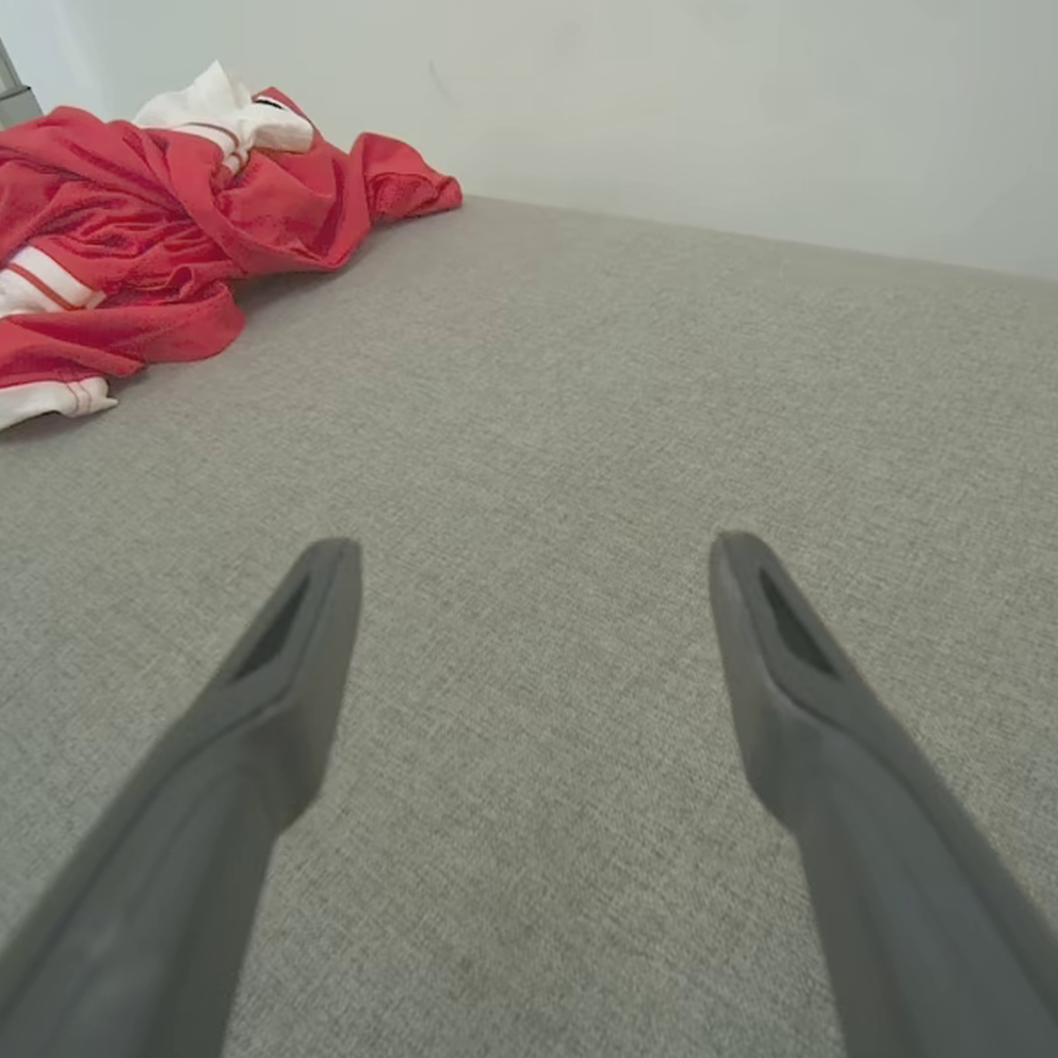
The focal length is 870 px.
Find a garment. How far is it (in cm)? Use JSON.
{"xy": [119, 247], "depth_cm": 36.5}
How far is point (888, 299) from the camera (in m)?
0.326
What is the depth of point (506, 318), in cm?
34.3
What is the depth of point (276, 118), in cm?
40.5
